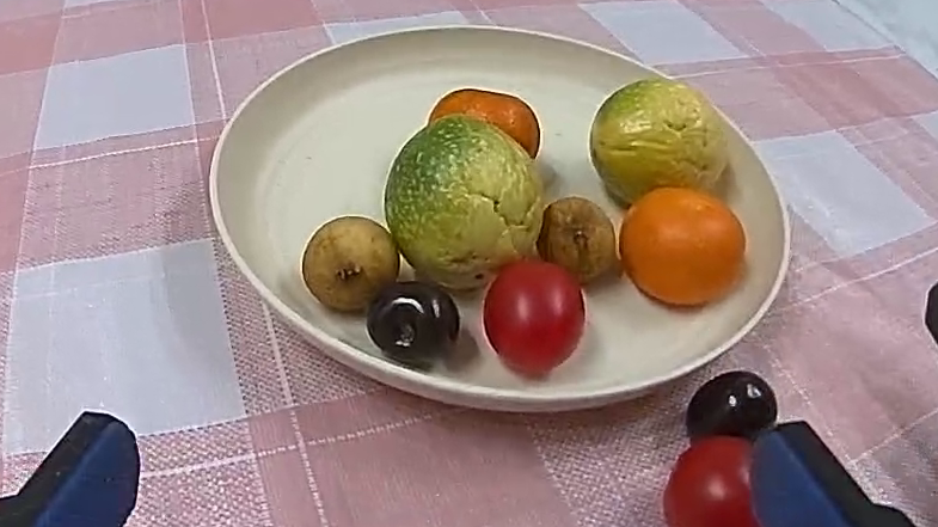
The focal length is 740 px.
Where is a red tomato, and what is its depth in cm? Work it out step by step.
Position in the image: (532, 307)
Edge pixels: (496, 277), (572, 353)
Size in pixels = √((572 - 496)² + (353 - 277)²) = 107 px
Physical size ≈ 2.9 cm
Distance = focal length × physical size / size in pixels = 740 × 2.9 / 107 = 20.1 cm
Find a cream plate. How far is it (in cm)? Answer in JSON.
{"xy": [306, 152], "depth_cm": 26.8}
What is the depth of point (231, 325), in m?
0.213
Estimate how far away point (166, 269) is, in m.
0.229
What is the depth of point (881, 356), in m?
0.218
